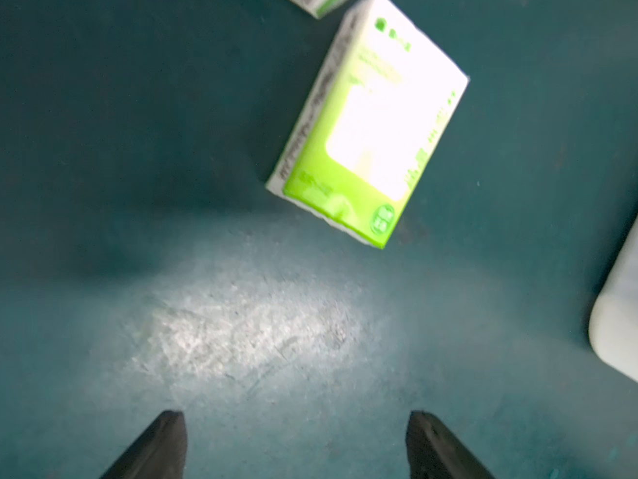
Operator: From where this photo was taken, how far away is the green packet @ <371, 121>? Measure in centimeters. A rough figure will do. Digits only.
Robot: 12
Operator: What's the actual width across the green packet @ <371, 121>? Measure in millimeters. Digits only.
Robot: 53
